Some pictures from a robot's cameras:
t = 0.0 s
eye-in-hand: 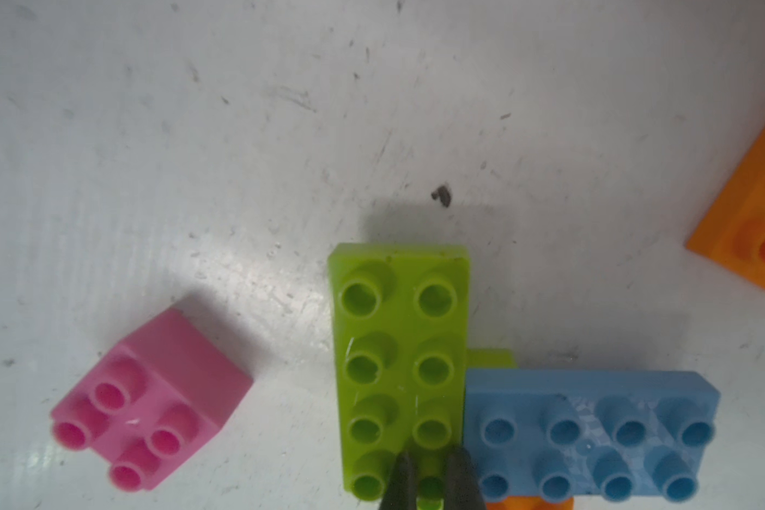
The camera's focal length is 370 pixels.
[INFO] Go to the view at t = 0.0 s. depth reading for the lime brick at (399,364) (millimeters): 82
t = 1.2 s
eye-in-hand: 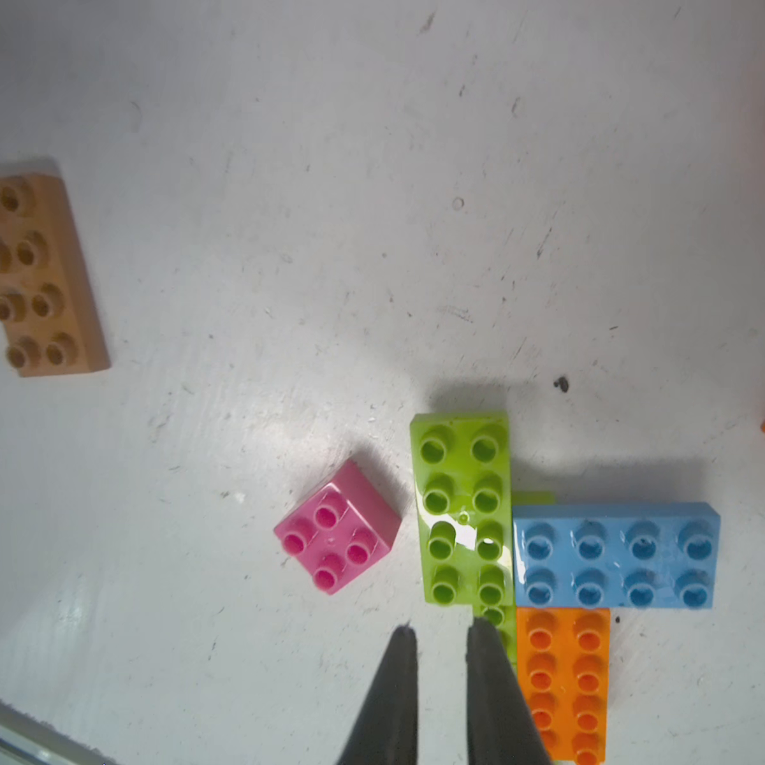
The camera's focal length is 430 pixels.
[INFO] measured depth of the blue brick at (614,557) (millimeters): 141
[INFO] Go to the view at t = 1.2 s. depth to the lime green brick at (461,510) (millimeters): 144
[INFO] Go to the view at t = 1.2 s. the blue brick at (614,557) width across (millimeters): 33
